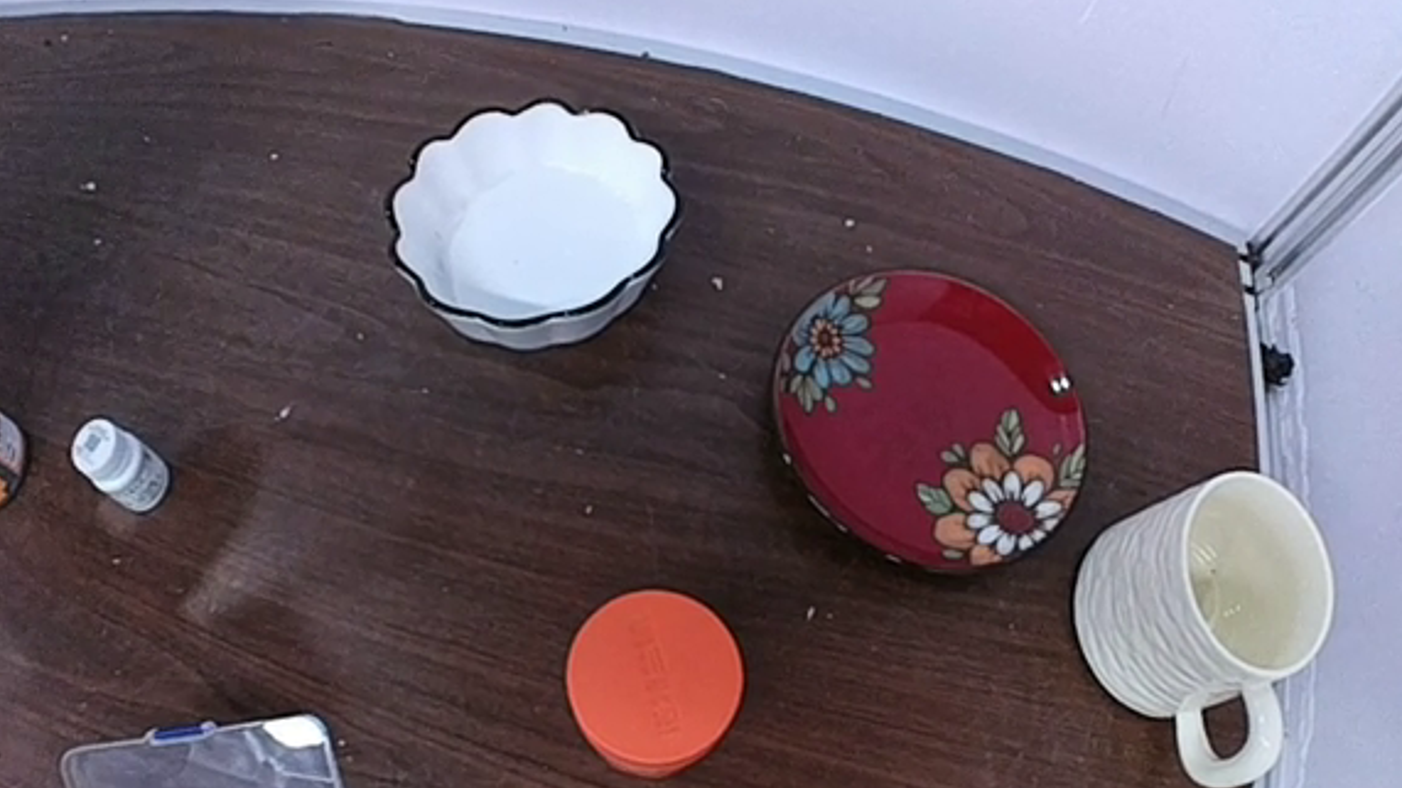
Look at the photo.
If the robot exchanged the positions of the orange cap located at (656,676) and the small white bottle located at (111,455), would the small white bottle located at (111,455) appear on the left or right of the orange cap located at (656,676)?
right
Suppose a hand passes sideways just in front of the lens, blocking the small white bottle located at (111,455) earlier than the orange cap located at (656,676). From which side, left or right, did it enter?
left
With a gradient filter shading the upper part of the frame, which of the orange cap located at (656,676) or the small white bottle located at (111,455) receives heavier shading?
the small white bottle
